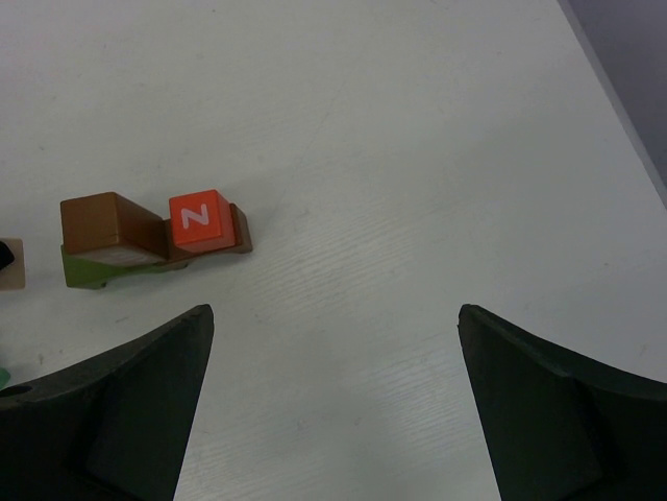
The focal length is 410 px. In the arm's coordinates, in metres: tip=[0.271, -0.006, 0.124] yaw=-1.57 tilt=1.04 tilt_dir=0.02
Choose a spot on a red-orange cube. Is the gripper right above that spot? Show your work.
Red-orange cube: at (202, 223)
Where the gripper would land: (347, 315)
Gap right in the image ≈ -0.081 m
Gap up in the image ≈ 0.050 m
Image right, in the arm's axes = (cos(yaw), sin(yaw)) = (cos(-1.57), sin(-1.57)) = (0.001, -1.000)
Image up, in the arm's axes = (-sin(yaw), cos(yaw)) = (1.000, 0.001)
Move = gap right × image right + gap up × image up = -0.081 × (0.001, -1.000) + 0.050 × (1.000, 0.001) = (0.050, 0.081) m
Target = tip + move = (0.271, -0.006) + (0.050, 0.081) = (0.321, 0.075) m
Distance to move = √(0.050² + 0.081²) = 0.095 m
Lined up (within 0.02 m)? 0.095 ≥ 0.02, so no
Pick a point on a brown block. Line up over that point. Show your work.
Brown block: at (107, 230)
Where the gripper would land: (347, 315)
Gap right in the image ≈ -0.119 m
Gap up in the image ≈ 0.040 m
Image right, in the arm's axes = (cos(yaw), sin(yaw)) = (cos(-1.57), sin(-1.57)) = (0.001, -1.000)
Image up, in the arm's axes = (-sin(yaw), cos(yaw)) = (1.000, 0.001)
Move = gap right × image right + gap up × image up = -0.119 × (0.001, -1.000) + 0.040 × (1.000, 0.001) = (0.040, 0.119) m
Target = tip + move = (0.271, -0.006) + (0.040, 0.119) = (0.311, 0.113) m
Distance to move = √(0.040² + 0.119²) = 0.126 m
Lined up before the move (within 0.02 m)? 0.126 ≥ 0.02, so no
